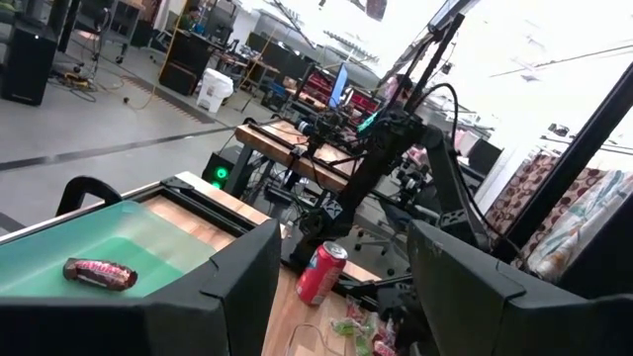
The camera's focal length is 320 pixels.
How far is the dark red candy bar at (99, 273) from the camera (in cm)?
41.0
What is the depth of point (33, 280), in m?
0.408
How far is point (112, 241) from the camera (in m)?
0.537
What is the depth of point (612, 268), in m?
1.766
